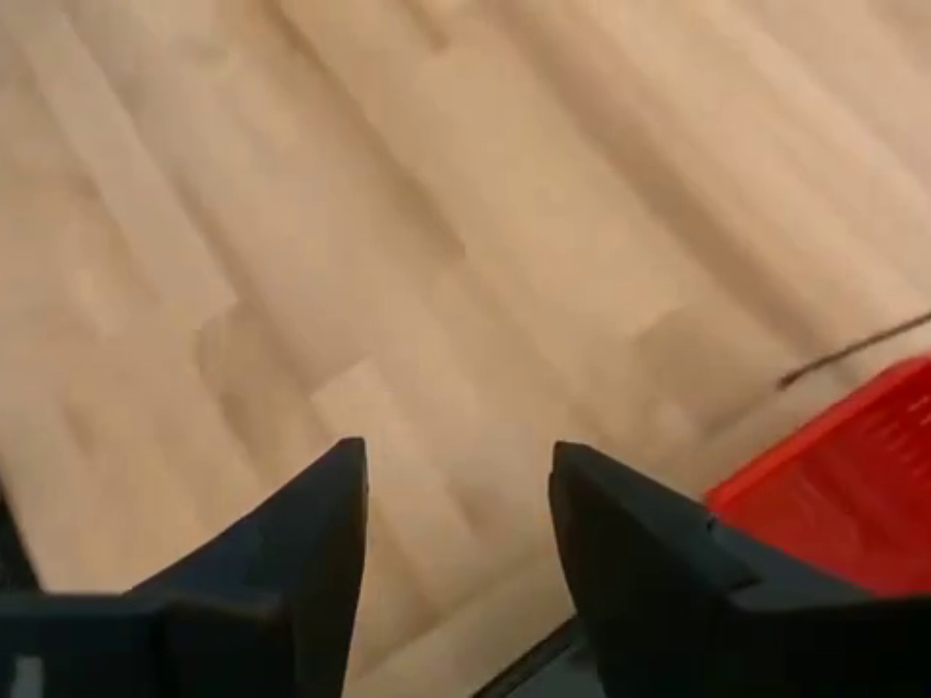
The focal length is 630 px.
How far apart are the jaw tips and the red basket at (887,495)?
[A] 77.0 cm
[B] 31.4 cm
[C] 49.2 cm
[B]

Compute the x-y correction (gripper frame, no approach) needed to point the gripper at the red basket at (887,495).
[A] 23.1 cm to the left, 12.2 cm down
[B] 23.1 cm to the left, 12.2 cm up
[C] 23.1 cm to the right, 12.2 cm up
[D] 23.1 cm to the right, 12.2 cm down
[D]

